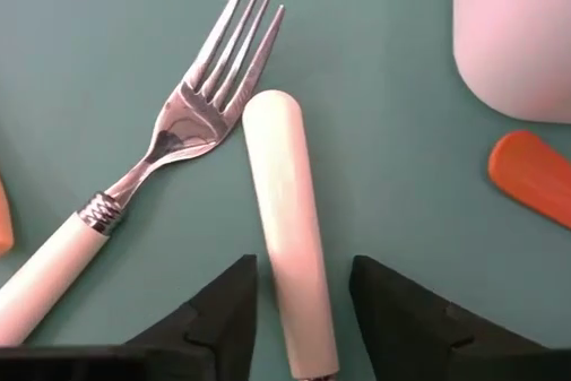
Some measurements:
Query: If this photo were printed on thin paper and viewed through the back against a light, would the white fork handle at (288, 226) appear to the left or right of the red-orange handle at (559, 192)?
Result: right
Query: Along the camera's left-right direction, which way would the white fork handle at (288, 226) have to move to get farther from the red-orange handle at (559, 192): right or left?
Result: left
